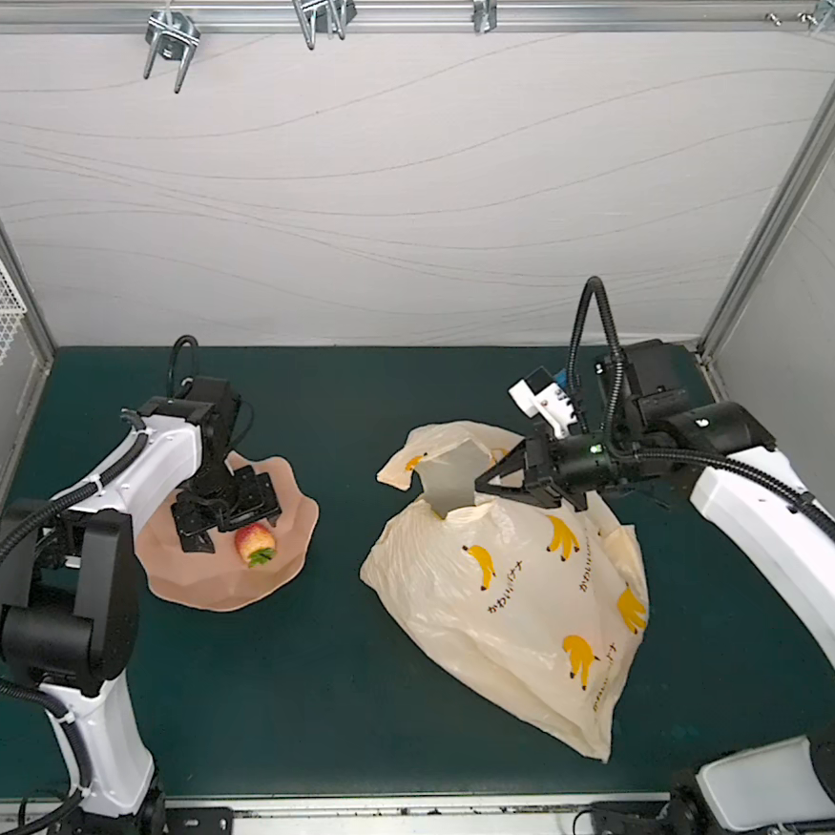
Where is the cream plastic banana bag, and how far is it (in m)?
(542, 612), 0.787 m
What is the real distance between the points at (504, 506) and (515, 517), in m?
0.019
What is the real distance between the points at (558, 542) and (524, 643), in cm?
11.8
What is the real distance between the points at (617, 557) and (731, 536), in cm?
39.2
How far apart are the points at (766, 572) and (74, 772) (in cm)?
58.4
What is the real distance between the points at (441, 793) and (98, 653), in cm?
48.1
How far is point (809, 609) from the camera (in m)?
0.486
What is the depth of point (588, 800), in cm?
79.7
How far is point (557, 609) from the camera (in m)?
0.792
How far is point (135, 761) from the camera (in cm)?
62.8
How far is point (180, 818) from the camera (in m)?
0.766
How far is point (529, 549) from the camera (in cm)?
77.1
